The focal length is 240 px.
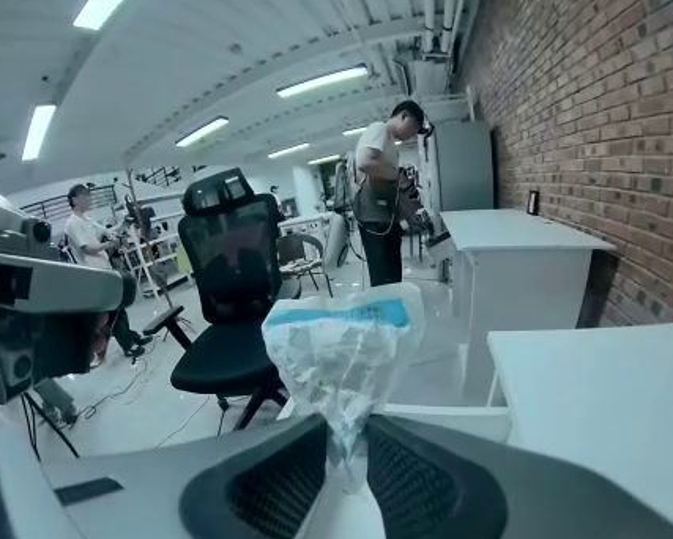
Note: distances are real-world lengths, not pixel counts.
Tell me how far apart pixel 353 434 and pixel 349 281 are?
2654mm

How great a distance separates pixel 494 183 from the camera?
6.729ft

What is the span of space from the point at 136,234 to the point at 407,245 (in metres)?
4.556

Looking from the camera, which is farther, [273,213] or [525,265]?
[273,213]

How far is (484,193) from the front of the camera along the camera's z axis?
195.4 cm

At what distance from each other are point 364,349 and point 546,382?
0.234 m

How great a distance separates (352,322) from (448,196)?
2321 mm

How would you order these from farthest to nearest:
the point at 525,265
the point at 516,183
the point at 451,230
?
the point at 516,183, the point at 451,230, the point at 525,265

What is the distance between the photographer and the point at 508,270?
0.737 meters

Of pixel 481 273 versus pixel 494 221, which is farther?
pixel 494 221

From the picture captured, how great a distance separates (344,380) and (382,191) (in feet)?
4.440

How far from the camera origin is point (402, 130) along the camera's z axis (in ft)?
4.267

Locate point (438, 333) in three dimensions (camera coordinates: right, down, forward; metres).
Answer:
(0.711, 0.434, 1.521)

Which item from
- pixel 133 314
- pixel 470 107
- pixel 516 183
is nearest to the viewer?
pixel 516 183

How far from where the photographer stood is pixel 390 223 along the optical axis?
1.367 m

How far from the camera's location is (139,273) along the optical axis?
3611mm

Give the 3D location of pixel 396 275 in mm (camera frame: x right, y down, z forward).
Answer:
(381, 32, 1487)

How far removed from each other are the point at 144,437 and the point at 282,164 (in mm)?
4561

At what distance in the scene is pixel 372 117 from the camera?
4.013 meters

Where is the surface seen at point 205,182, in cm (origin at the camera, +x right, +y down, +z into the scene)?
(-63.1, -43.4, 106.0)

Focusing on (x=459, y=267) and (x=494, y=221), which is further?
(x=459, y=267)

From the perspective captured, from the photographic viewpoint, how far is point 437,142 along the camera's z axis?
6.360ft

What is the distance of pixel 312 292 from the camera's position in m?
2.612
